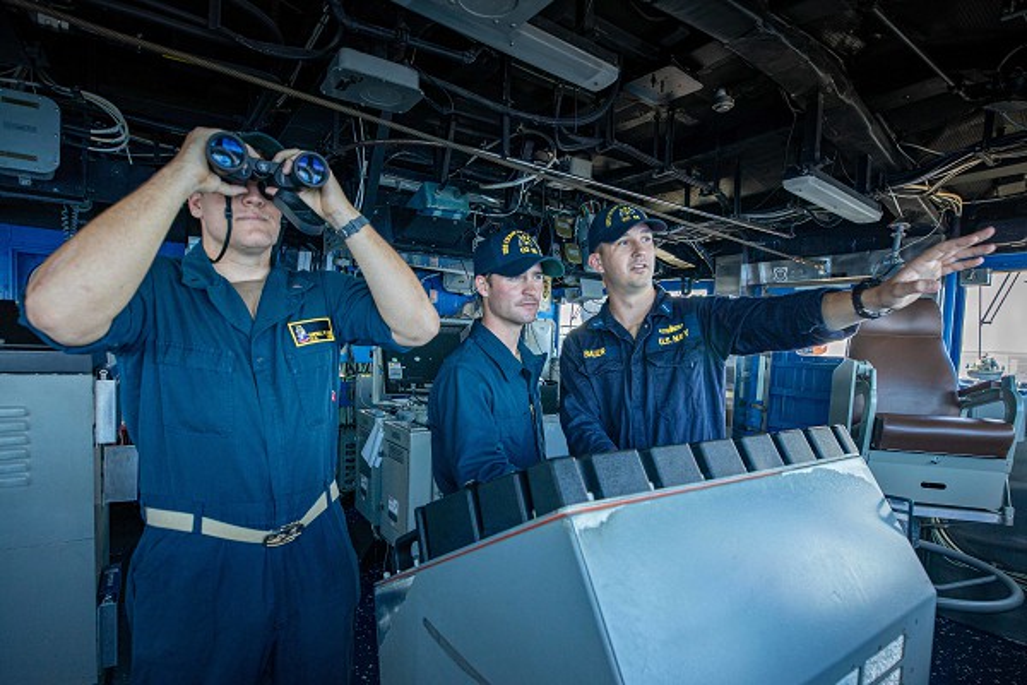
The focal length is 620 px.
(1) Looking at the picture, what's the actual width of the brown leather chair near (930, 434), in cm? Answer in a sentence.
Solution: The physical width of the brown leather chair near (930, 434) comes out to 68.2cm.
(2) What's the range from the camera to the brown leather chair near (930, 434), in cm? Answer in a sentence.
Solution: Looking through the camera, the brown leather chair near (930, 434) is about 248.5cm away.
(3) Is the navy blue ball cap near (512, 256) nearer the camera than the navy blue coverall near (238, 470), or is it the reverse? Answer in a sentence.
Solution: Looking at the navy blue ball cap near (512, 256) and the navy blue coverall near (238, 470), what sits nearer the lens is the navy blue coverall.
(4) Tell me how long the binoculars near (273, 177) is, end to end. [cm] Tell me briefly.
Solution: The length of the binoculars near (273, 177) is about 23.3cm.
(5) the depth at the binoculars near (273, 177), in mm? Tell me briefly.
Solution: Measured from the camera, the binoculars near (273, 177) is 1017mm away.
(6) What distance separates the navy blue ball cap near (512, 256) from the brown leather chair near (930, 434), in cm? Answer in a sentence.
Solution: The distance from the navy blue ball cap near (512, 256) to the brown leather chair near (930, 434) is 201.2cm.
